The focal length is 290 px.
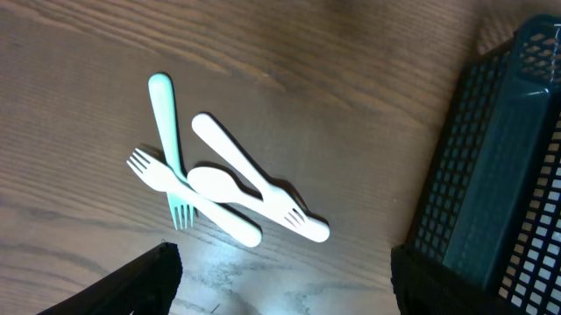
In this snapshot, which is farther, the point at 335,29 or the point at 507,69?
the point at 335,29

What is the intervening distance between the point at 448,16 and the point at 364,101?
12.9cm

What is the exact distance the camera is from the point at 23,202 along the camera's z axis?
11.75 inches

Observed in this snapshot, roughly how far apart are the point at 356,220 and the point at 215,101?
198 millimetres

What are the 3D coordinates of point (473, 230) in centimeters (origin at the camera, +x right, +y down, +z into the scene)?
(20.9, 8.0, 30.9)

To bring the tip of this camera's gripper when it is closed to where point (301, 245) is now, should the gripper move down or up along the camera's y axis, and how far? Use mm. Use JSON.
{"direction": "down", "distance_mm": 62}

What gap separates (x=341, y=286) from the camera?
0.315m

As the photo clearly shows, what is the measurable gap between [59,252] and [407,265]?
0.360 m

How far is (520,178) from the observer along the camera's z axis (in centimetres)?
30.7

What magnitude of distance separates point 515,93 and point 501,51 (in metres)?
0.093

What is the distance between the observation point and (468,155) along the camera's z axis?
24.6 cm

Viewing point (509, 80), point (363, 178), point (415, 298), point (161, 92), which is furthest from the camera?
point (363, 178)

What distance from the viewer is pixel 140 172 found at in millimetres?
286

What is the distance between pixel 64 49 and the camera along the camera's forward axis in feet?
0.953

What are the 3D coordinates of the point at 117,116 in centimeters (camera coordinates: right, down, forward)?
(-17.4, -4.3, 29.6)

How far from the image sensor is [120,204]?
302 millimetres

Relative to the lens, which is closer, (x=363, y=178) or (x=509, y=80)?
(x=509, y=80)

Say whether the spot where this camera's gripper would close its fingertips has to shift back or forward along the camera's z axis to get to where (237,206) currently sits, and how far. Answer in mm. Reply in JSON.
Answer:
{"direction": "forward", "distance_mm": 209}

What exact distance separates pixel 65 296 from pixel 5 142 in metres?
0.176

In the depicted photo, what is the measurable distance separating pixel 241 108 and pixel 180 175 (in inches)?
3.72

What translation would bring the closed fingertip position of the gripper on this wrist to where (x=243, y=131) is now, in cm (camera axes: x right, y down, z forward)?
(-4.1, -6.2, 20.6)

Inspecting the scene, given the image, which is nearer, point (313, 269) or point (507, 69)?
point (507, 69)

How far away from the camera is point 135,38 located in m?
0.292

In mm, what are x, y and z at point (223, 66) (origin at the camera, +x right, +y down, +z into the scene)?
(-61, -95, 297)

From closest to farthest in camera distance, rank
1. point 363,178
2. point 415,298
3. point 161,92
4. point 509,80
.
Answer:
point 415,298, point 509,80, point 161,92, point 363,178

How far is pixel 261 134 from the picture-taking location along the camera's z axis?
30.2 cm

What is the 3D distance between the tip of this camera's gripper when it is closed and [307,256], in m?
0.230
